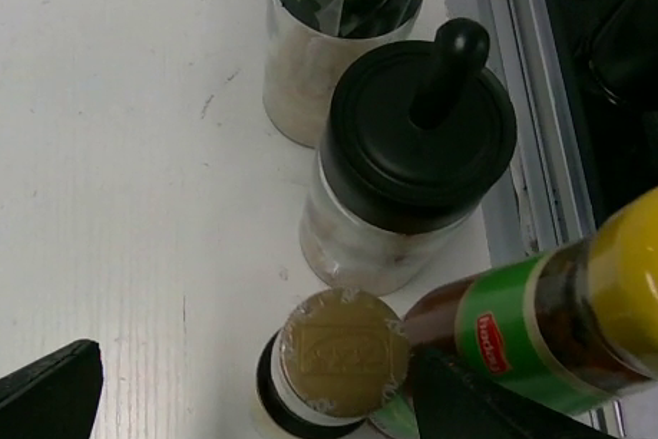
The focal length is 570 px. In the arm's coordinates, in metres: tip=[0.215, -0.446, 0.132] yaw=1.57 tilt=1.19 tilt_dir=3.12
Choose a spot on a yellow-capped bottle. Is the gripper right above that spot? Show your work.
Yellow-capped bottle: pixel (630, 300)
Spot straight below the gripper: (254, 362)
Offset right in the image ≈ 0.061 m
Offset up in the image ≈ -0.003 m
Image right, in the arm's axes = (cos(yaw), sin(yaw)) = (cos(1.57), sin(1.57)) = (0.001, 1.000)
Image up, in the arm's axes = (-sin(yaw), cos(yaw)) = (-1.000, 0.001)
Move = offset right × image right + offset up × image up = 0.061 × (0.001, 1.000) + (-0.003) × (-1.000, 0.001) = (0.003, 0.061) m
Target = tip + move = (0.215, -0.446) + (0.003, 0.061) = (0.218, -0.385) m
Length of the move = √(0.003² + 0.061²) = 0.061 m
Lined up (within 0.02 m)? 0.061 ≥ 0.02, so no
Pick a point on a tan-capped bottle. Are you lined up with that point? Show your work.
Tan-capped bottle: pixel (343, 357)
Spot straight below the gripper: (254, 362)
Offset right in the image ≈ 0.019 m
Offset up in the image ≈ -0.007 m
Image right, in the arm's axes = (cos(yaw), sin(yaw)) = (cos(1.57), sin(1.57)) = (0.001, 1.000)
Image up, in the arm's axes = (-sin(yaw), cos(yaw)) = (-1.000, 0.001)
Move = offset right × image right + offset up × image up = 0.019 × (0.001, 1.000) + (-0.007) × (-1.000, 0.001) = (0.007, 0.019) m
Target = tip + move = (0.215, -0.446) + (0.007, 0.019) = (0.222, -0.427) m
Length of the move = √(0.007² + 0.019²) = 0.02025 m
Lined up (within 0.02 m)? 0.02025 ≥ 0.02, so no
